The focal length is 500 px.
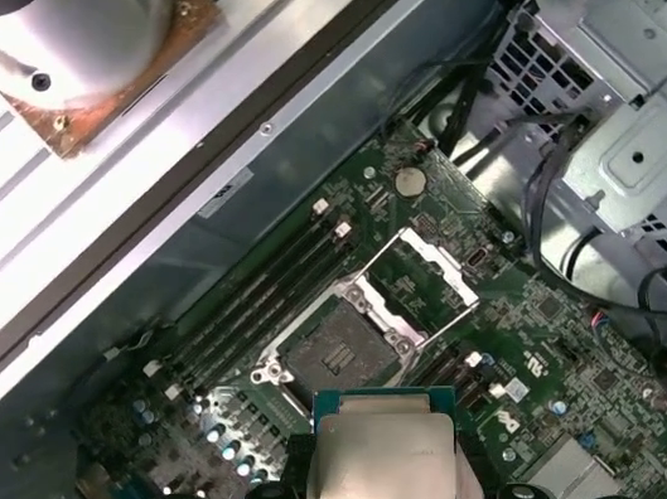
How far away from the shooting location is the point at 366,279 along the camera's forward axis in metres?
0.325

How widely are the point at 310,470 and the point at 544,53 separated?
254 millimetres

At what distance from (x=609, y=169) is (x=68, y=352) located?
279 millimetres

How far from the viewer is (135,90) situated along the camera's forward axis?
1.200 ft

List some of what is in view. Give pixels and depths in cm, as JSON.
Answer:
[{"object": "cpu cover", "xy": [439, 261], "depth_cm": 32.5}]

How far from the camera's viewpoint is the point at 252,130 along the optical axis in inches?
7.37

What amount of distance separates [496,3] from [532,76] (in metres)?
0.056

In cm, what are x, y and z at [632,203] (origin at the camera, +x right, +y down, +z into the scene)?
(15.0, -2.3, 24.2)

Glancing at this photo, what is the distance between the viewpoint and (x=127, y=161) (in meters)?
0.370

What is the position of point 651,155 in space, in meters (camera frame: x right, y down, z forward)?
(0.160, -0.047, 0.243)

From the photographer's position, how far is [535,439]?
1.028ft

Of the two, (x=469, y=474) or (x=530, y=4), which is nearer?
(x=469, y=474)

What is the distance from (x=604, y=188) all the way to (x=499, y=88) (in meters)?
0.128

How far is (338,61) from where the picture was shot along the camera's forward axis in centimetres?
18.7

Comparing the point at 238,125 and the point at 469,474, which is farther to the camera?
the point at 238,125

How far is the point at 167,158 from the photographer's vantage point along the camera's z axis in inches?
14.54

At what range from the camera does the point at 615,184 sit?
0.243 metres
